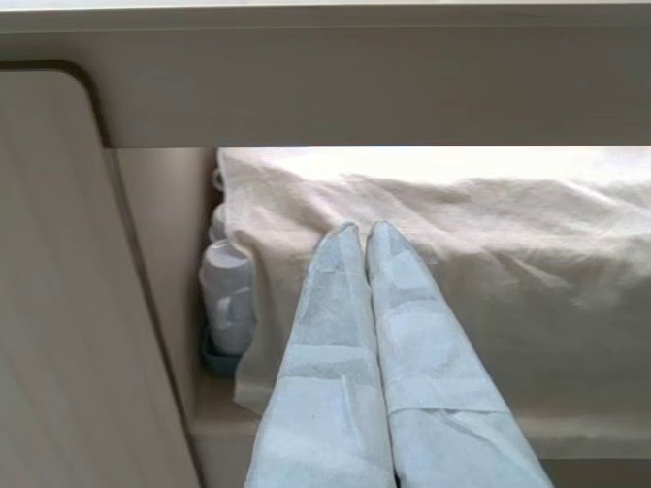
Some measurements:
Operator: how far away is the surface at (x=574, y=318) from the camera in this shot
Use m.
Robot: 0.720 m
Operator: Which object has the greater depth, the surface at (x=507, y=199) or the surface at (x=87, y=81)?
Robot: the surface at (x=507, y=199)
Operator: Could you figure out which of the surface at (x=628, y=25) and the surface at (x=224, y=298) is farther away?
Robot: the surface at (x=224, y=298)
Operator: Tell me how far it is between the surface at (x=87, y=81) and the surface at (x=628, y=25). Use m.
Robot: 0.357 m
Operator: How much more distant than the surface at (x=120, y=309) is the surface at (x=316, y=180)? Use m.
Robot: 0.173 m
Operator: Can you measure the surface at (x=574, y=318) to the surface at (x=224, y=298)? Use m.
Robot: 0.396 m
